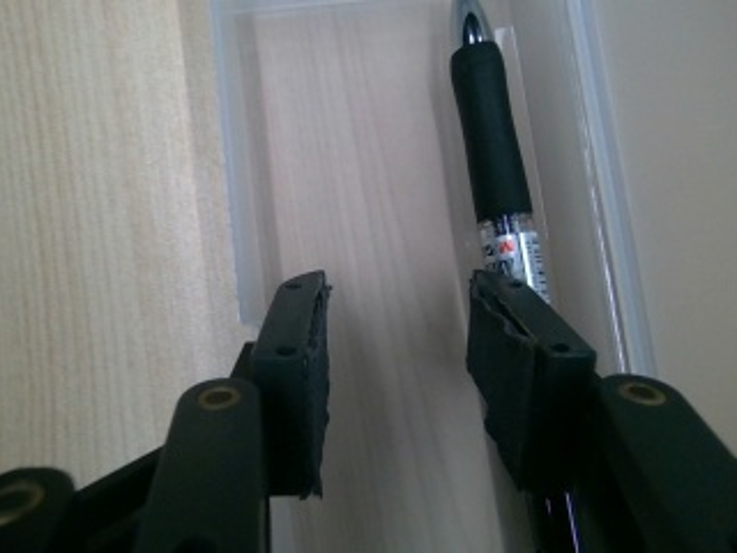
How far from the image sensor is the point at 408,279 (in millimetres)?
114

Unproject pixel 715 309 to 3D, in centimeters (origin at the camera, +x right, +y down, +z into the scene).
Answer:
(8.1, 0.8, 11.8)

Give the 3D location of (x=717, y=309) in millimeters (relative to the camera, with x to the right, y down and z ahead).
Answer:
(81, 8, 118)

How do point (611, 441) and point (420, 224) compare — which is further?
point (420, 224)

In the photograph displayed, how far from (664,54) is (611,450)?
10.6 centimetres

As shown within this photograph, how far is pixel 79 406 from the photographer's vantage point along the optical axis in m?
0.108

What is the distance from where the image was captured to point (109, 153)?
0.370 ft

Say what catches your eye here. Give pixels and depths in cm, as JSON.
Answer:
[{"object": "pen", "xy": [496, 148], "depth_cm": 11.0}]

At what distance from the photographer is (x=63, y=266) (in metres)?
0.110

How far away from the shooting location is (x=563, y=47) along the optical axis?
0.399 feet

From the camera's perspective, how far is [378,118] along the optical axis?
117mm

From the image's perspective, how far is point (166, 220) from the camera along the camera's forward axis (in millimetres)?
112

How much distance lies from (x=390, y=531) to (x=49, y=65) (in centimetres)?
13.1

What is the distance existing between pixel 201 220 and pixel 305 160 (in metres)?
0.027

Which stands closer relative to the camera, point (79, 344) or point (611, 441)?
point (611, 441)

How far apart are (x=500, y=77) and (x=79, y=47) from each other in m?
0.098

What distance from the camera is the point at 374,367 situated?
0.368ft
